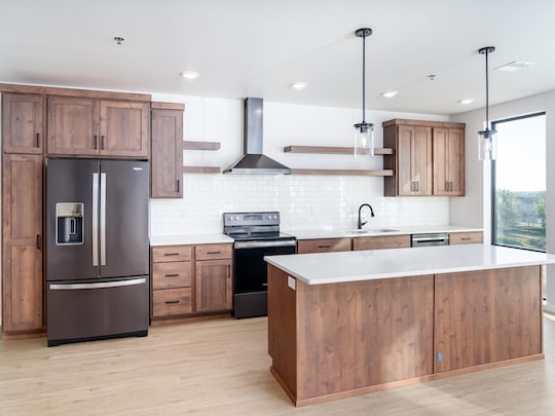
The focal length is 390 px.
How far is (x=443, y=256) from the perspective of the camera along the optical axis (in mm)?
3198

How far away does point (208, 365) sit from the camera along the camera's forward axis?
129 inches

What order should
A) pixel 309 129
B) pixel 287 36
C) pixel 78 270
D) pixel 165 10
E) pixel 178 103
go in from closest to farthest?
1. pixel 165 10
2. pixel 287 36
3. pixel 78 270
4. pixel 178 103
5. pixel 309 129

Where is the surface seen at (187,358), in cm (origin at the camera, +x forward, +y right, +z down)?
(339, -78, 131)

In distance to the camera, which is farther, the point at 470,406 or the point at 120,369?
the point at 120,369

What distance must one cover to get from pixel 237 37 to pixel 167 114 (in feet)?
5.74

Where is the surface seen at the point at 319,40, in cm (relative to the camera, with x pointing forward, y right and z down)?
(311, 33, -132)

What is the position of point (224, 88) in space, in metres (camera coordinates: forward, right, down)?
(4.56, -0.62, -1.39)

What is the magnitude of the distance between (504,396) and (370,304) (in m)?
1.09

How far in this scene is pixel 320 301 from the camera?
267cm

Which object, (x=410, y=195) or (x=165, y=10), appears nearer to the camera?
(x=165, y=10)

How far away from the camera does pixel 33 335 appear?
3.90m

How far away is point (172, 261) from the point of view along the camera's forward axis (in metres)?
4.25

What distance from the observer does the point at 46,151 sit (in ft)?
12.7

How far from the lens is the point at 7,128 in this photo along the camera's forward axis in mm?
3748

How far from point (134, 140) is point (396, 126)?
3.52 metres

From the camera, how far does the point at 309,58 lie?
139 inches

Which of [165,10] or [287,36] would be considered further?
[287,36]

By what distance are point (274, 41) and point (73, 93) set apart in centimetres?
219

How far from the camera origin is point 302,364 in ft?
8.60

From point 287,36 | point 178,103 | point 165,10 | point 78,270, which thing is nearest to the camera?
point 165,10

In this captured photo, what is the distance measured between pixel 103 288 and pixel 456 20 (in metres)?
3.77

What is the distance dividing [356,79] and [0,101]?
3.83 m
